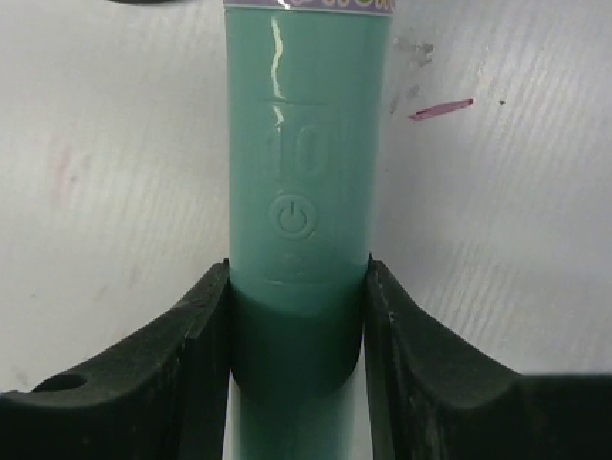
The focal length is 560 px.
Of the two, the point at (x=209, y=409) and the point at (x=472, y=70), which is closest to the camera?
The point at (x=209, y=409).
Which would the camera see as farther away: the point at (x=311, y=34) or the point at (x=13, y=381)?
The point at (x=13, y=381).
I'd like to know the distance between the point at (x=13, y=381) and the mint-green microphone at (x=298, y=183). Roughly is fine.
17 centimeters.
Along the viewing direction, how far away is the mint-green microphone at (x=298, y=183)? Roughly is fine.
11 centimeters.
